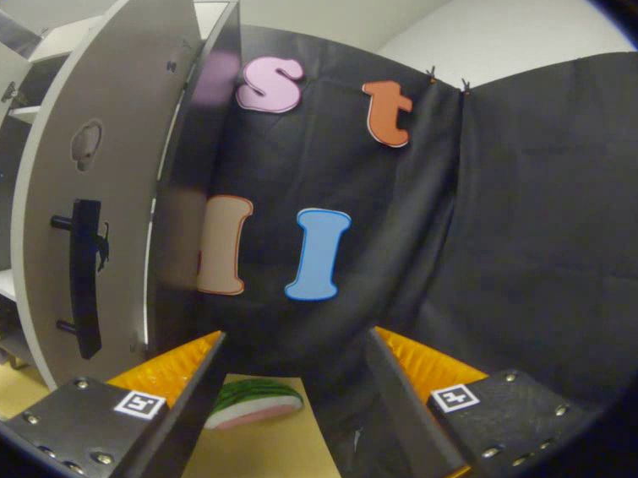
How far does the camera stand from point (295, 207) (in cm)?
73.1

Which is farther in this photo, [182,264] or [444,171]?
[444,171]

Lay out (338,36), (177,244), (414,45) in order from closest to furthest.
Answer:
1. (177,244)
2. (414,45)
3. (338,36)

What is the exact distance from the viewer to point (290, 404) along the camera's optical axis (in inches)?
27.48

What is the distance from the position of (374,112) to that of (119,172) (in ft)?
2.424

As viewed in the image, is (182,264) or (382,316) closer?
(182,264)

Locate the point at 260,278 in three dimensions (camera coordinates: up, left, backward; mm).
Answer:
(-129, 165, -755)

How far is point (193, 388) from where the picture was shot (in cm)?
8.4

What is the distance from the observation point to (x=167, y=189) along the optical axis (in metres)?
0.323

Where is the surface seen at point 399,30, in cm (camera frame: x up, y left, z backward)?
(171.0, -65.6, -136.2)

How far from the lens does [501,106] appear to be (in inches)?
25.88

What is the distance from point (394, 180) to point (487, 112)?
0.468 m

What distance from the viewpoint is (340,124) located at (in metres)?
0.715

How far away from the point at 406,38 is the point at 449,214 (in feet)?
4.975

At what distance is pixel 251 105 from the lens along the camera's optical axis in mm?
639

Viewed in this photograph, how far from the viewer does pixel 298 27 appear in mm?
1451

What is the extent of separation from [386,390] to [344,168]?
70.8cm
